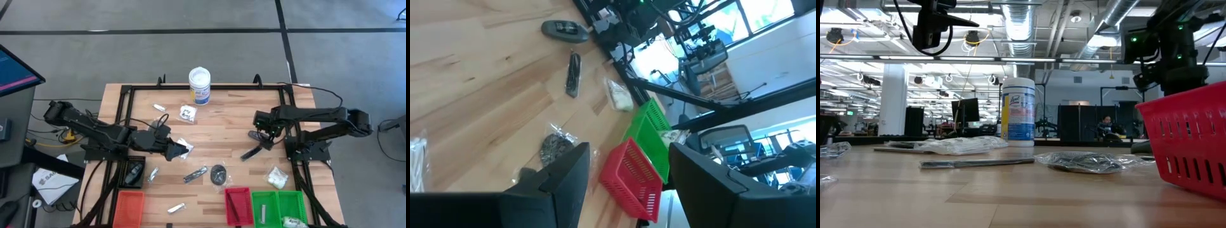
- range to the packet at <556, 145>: 0.349 m
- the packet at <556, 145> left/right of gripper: left
